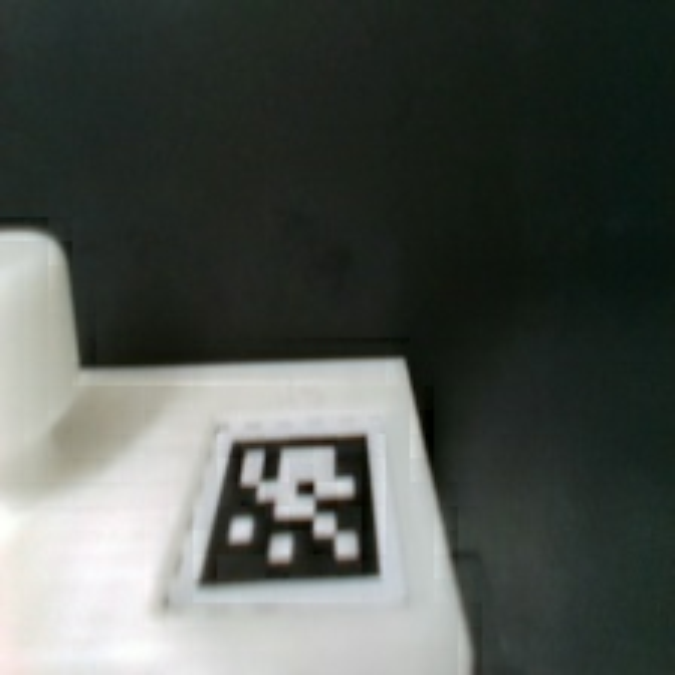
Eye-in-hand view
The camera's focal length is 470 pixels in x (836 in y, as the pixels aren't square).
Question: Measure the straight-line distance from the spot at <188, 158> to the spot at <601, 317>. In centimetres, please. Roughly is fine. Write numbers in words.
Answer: eight centimetres

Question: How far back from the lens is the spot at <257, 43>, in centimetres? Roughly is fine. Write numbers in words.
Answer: eight centimetres

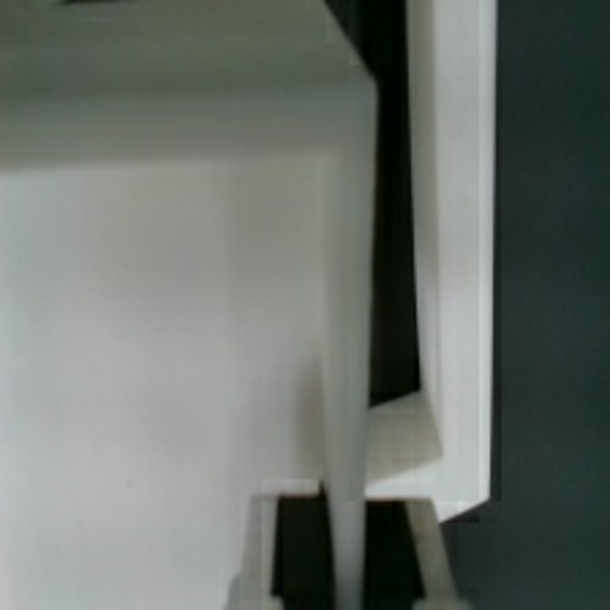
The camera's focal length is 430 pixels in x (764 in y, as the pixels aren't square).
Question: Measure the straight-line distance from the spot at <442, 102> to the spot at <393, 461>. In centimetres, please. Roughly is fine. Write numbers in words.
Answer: nine centimetres

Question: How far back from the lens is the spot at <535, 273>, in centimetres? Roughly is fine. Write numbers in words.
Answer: twenty centimetres

